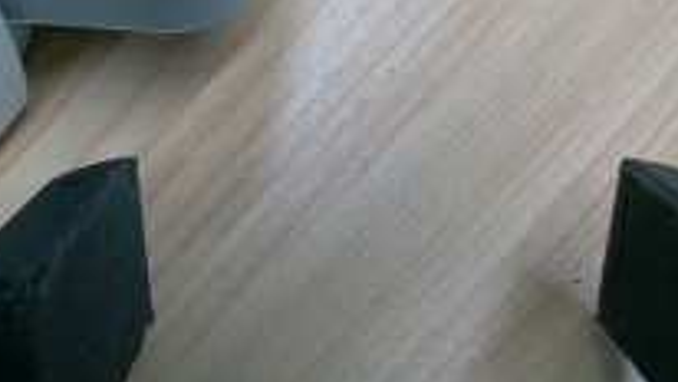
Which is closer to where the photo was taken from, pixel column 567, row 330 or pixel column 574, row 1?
Pixel column 567, row 330, it seems.
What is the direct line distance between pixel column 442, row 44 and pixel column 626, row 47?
I'd say 3.4 centimetres.
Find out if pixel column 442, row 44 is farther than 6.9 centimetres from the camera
yes
